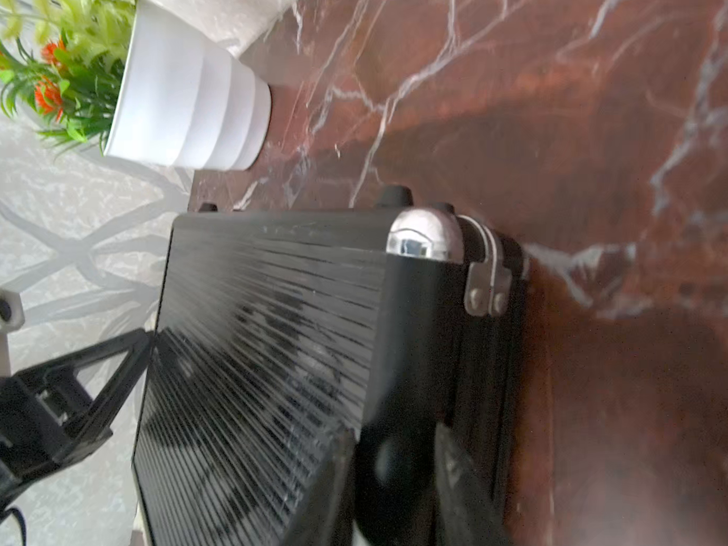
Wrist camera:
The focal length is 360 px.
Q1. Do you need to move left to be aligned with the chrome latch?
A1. no

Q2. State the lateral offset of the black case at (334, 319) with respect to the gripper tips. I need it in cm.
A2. left: 2.1

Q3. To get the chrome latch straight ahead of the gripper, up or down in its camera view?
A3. up

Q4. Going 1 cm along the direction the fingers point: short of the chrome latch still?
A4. yes

